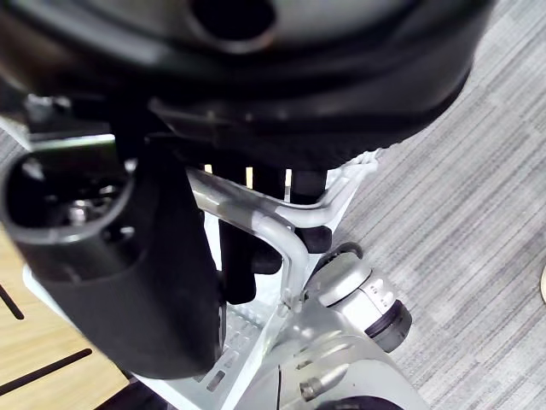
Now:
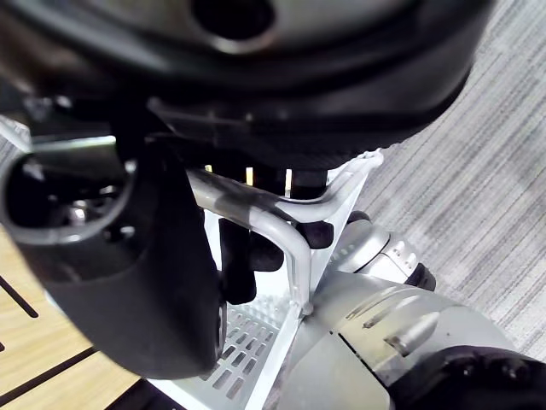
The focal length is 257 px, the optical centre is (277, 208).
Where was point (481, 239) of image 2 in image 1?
[469, 280]
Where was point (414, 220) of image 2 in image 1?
[405, 256]
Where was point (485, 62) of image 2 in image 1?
[479, 114]
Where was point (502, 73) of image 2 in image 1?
[495, 126]
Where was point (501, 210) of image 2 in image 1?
[489, 253]
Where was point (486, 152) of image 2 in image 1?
[477, 197]
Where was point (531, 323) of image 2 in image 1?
[514, 368]
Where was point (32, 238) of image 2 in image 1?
on the gripper
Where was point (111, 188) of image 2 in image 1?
on the gripper
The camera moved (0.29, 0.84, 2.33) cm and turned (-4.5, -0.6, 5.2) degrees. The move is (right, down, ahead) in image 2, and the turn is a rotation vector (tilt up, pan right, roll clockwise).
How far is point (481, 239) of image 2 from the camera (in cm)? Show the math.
In image 1: (469, 280)
Lens distortion: small
With the camera's turn undone = (469, 280) rotated by (4.5, 0.6, -5.2) degrees = (475, 242)
Shift in x = 475 - 481 = -6 px, too small to triangulate
Depth by eye ≈ 59.1 cm
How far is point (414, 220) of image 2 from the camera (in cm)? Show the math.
In image 1: (405, 256)
Lens distortion: small
With the camera's turn undone = (405, 256) rotated by (4.5, 0.6, -5.2) degrees = (410, 224)
Shift in x = 410 - 414 = -4 px, too small to triangulate
Depth by eye ≈ 61.3 cm
